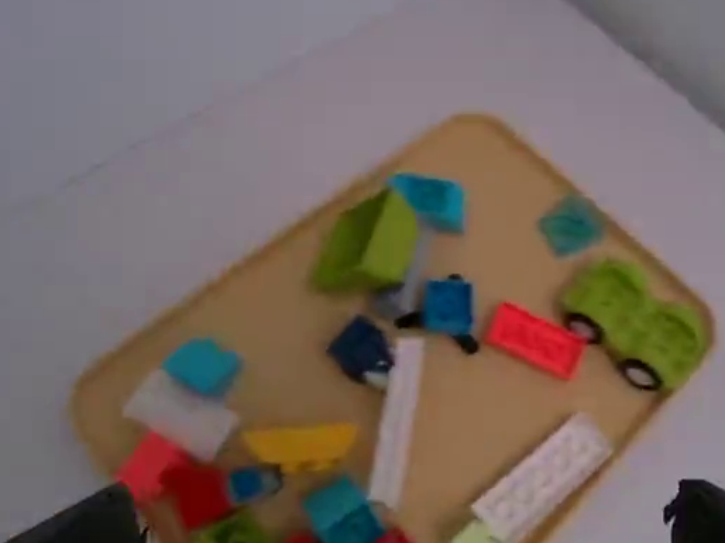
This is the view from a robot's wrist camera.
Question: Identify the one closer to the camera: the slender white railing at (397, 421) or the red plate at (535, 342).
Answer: The slender white railing is closest.

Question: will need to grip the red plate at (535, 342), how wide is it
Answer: I'd say 0.034 metres.

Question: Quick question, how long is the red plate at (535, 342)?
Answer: Estimated 0.068 metres.

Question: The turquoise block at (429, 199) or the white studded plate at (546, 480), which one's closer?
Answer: The nearer one is the white studded plate.

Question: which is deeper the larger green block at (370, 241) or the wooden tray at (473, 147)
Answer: It would be the wooden tray.

